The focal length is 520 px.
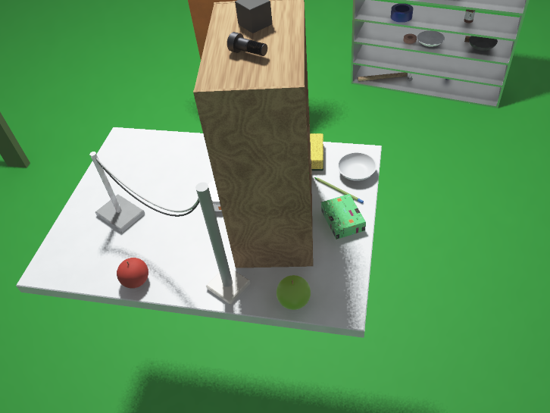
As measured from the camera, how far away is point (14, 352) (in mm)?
2095

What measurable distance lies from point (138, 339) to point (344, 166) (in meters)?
1.232

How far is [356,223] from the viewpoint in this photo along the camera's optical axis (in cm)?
115.0

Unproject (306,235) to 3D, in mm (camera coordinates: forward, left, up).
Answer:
(1043, -63, -58)

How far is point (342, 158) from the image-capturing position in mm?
1305

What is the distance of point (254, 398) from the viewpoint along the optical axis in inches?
74.28

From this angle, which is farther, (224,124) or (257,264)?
(257,264)

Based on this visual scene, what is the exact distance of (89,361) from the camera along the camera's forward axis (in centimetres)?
204.3

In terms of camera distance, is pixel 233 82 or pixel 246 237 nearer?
pixel 233 82

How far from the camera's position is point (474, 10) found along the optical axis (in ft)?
8.628

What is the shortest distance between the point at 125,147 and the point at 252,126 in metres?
0.705

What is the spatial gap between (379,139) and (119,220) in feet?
5.984

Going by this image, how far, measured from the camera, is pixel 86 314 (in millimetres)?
2187

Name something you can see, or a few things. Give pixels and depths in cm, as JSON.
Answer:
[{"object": "box", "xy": [343, 216], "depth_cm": 116.8}, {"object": "pen", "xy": [338, 189], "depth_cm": 125.7}, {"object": "bolt", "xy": [245, 45], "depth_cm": 83.3}, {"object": "cube", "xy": [254, 12], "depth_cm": 87.2}]

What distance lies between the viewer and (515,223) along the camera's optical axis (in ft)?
7.586

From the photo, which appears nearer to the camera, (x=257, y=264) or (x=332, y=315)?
(x=332, y=315)

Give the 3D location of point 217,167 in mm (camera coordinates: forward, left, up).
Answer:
(912, 101, 67)

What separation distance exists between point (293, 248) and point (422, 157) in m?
1.751
